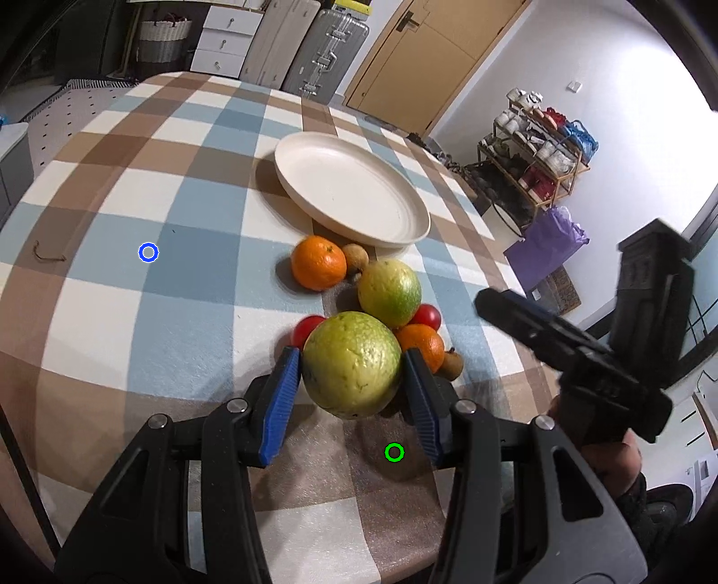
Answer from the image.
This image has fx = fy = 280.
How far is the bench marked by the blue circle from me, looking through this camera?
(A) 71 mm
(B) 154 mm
B
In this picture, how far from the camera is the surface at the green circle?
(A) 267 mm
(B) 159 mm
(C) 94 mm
B
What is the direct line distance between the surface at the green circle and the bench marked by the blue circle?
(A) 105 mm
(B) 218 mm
B
